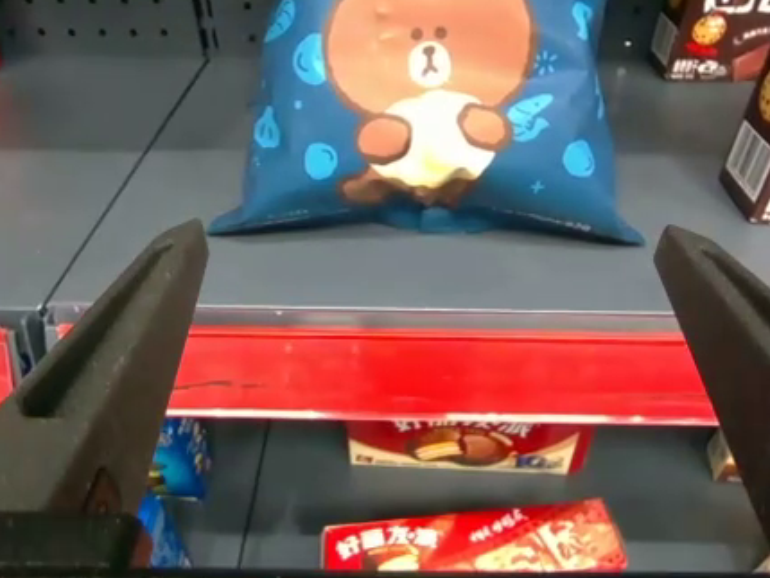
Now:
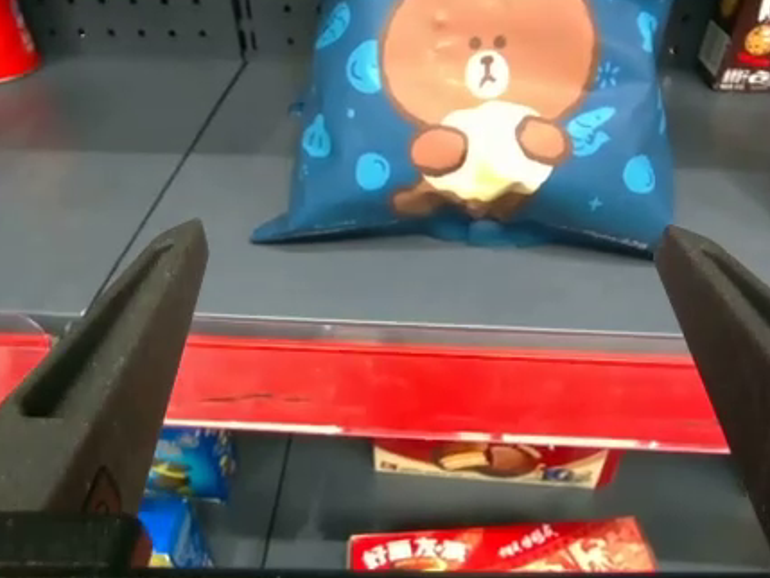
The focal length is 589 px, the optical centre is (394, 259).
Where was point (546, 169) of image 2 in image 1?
[488, 155]
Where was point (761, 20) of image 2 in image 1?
[707, 11]
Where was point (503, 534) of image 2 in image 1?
[474, 519]
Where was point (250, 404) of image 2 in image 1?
[206, 391]
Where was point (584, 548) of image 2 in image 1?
[552, 530]
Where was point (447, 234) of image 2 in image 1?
[400, 222]
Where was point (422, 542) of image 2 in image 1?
[395, 530]
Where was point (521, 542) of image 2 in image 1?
[492, 527]
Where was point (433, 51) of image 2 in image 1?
[376, 42]
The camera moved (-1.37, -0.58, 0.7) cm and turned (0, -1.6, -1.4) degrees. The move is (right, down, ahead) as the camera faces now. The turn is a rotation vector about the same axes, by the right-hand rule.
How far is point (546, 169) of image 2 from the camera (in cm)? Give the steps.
Same point in image 1: (488, 155)
Lens distortion: small
Without the rotation = (488, 155) rotated by (0, 1.6, 1.4) degrees = (507, 157)
Shift in x = 507 − 546 = -39 px
Pixels from centre = 507 − 394 = 113 px
Depth = (focal length × move right − pixels from centre × move ahead) / shift = (589 × (-1.37) − 113 × 0.7) / (-39) = (-806.93 − 79.1) / (-39) = -886.03 / (-39) = 22.7 cm
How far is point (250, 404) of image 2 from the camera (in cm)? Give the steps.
Same point in image 1: (206, 391)
Lens distortion: small
Without the rotation = (206, 391) rotated by (0, 1.6, 1.4) degrees = (221, 385)
Shift in x = 221 − 250 = -29 px
Pixels from centre = 221 − 394 = -173 px
Depth = (focal length × move right − pixels from centre × move ahead) / shift = (589 × (-1.37) − (-173) × 0.7) / (-29) = (-806.93 − (-121.1)) / (-29) = -685.83 / (-29) = 23.6 cm
